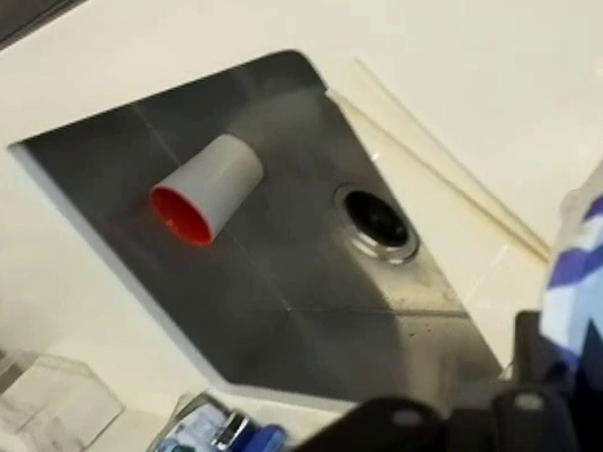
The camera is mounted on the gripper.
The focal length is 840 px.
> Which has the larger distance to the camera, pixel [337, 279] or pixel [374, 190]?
Pixel [337, 279]
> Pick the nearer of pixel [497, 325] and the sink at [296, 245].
Pixel [497, 325]
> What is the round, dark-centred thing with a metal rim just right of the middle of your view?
A sink drain
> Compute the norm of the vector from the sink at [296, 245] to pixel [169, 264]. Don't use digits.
One hundred sixty-eight millimetres
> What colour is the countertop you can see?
The countertop is white.
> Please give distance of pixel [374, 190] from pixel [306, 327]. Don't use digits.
Three hundred seventeen millimetres
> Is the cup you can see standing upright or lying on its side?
Lying on its side
